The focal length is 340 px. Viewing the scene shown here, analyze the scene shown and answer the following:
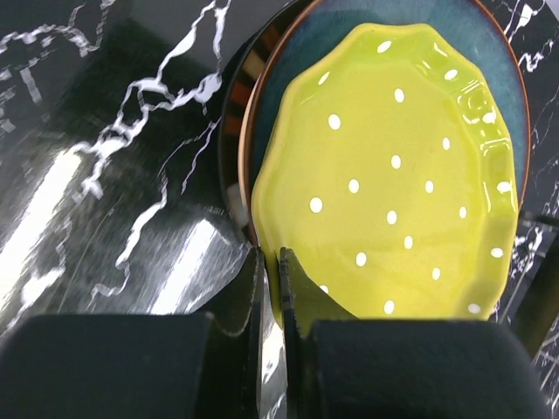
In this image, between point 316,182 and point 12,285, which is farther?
point 12,285

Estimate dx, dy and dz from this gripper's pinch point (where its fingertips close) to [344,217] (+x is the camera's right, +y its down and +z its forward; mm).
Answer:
(35, -17, 26)

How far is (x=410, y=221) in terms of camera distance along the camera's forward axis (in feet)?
0.638

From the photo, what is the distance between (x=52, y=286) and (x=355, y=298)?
0.606 ft

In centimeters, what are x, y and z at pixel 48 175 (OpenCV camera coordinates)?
(-13.7, -2.2, 19.8)

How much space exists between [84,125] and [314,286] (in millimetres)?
177

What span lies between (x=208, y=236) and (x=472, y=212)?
0.584ft

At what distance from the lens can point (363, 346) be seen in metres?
0.041

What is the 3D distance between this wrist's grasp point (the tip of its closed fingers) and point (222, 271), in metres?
0.111

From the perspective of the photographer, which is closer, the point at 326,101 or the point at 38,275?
the point at 326,101

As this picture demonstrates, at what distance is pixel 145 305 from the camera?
0.234 meters

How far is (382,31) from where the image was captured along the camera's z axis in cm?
16.2

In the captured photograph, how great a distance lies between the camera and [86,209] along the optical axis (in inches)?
8.22

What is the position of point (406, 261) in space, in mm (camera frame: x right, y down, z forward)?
(72, 28, 196)

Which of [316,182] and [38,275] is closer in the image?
[316,182]

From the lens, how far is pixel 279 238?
0.491 feet

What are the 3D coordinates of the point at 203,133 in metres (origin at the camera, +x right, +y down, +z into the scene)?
(-0.051, -0.053, 0.225)

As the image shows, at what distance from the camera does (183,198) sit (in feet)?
0.751

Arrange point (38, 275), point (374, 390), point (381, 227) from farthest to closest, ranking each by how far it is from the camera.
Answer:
point (38, 275) → point (381, 227) → point (374, 390)

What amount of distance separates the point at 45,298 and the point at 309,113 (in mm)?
196

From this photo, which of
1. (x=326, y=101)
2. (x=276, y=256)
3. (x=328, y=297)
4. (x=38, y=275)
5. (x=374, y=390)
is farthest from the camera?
(x=38, y=275)

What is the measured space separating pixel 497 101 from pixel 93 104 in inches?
9.84

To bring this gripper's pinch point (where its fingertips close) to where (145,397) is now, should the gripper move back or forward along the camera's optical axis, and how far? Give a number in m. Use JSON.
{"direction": "back", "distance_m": 0.115}

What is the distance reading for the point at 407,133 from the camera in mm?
188

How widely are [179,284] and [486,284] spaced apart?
207 millimetres

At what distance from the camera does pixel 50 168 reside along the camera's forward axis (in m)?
0.197

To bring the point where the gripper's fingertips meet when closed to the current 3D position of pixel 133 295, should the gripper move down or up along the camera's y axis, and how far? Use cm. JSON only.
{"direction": "down", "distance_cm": 3.7}
